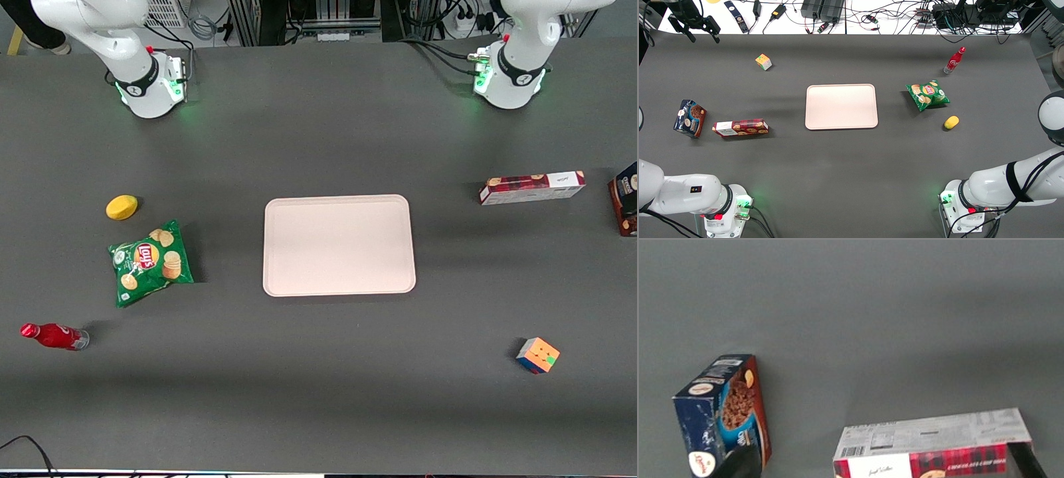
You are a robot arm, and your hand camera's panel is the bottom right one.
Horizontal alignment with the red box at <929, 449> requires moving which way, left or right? Right
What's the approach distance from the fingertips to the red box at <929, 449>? 311 millimetres
